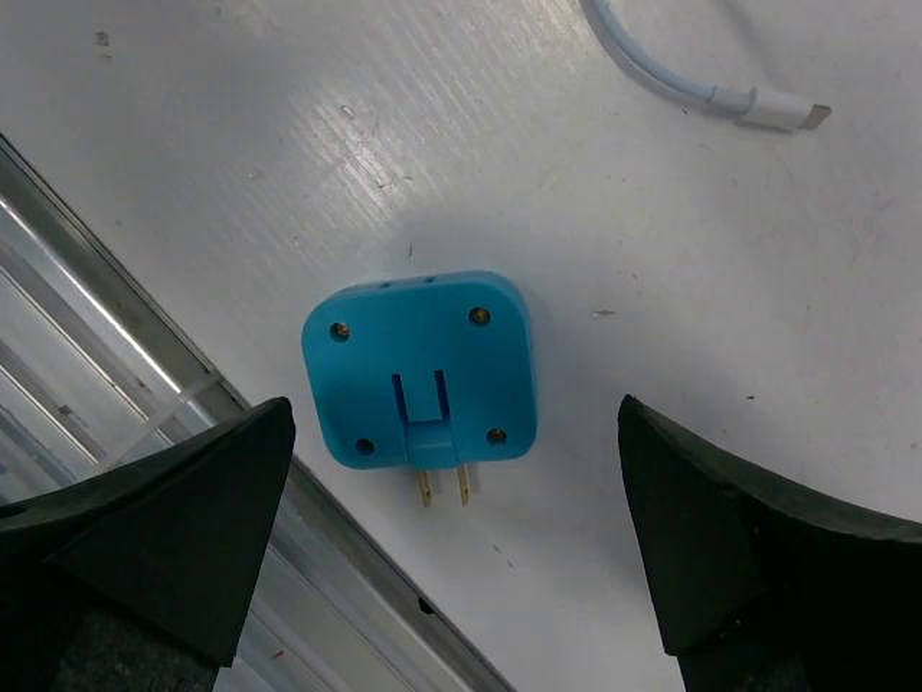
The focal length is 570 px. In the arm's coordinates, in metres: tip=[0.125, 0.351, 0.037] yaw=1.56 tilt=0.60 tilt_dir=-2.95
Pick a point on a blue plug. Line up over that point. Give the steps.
Blue plug: pixel (418, 361)
Spot straight below the gripper: (459, 397)
Gap right in the picture ≈ -0.012 m
Gap up in the picture ≈ 0.011 m
Picture right, in the arm's axes = (cos(yaw), sin(yaw)) = (cos(1.56), sin(1.56)) = (0.011, 1.000)
Picture up, in the arm's axes = (-sin(yaw), cos(yaw)) = (-1.000, 0.011)
Move = gap right × picture right + gap up × picture up = -0.012 × (0.011, 1.000) + 0.011 × (-1.000, 0.011) = (-0.011, -0.012) m
Goal = tip + move = (0.125, 0.351) + (-0.011, -0.012) = (0.114, 0.339) m
Distance to move = √((-0.011)² + (-0.012)²) = 0.016 m
Lined up before the move (within 0.02 m)? 0.016 < 0.02, so yes
